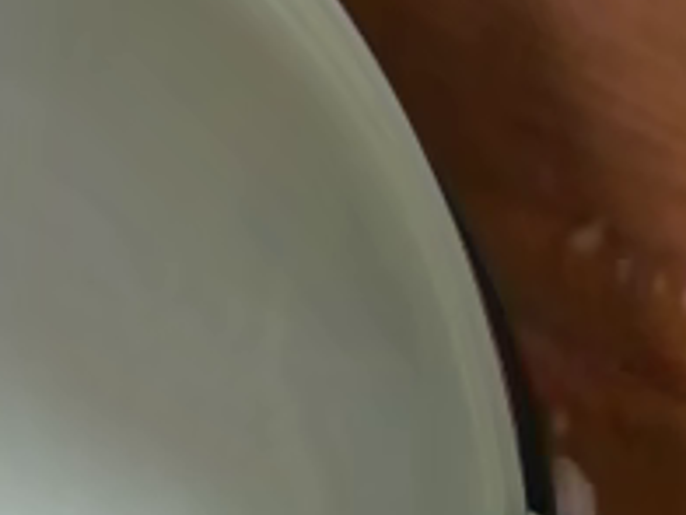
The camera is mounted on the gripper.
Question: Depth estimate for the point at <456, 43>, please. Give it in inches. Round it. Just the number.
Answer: 11

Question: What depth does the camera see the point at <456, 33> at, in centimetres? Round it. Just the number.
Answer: 28

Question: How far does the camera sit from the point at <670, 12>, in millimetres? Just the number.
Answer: 312

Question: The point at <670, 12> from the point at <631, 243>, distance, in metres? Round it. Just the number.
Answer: 0.07

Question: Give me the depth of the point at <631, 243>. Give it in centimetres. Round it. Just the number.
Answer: 30

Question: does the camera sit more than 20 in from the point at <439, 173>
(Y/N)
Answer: N

